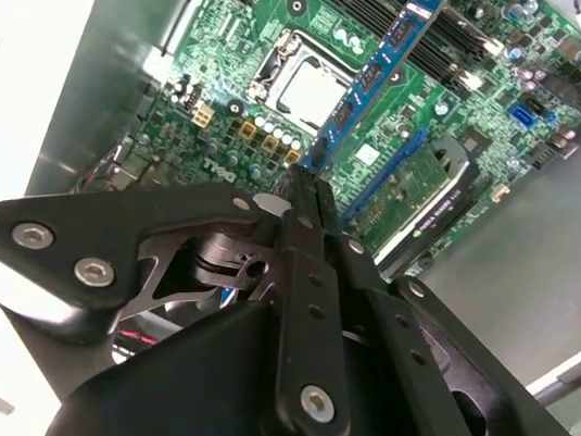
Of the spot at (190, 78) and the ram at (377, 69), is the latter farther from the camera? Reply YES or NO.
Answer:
NO.
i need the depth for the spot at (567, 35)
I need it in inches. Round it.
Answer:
10 inches.
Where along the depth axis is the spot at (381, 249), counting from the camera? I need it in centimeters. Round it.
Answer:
26 centimeters.
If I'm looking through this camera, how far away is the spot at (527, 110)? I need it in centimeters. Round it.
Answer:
28 centimeters.
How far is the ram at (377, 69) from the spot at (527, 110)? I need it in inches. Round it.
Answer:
6 inches.
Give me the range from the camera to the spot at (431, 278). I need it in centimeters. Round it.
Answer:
34 centimeters.
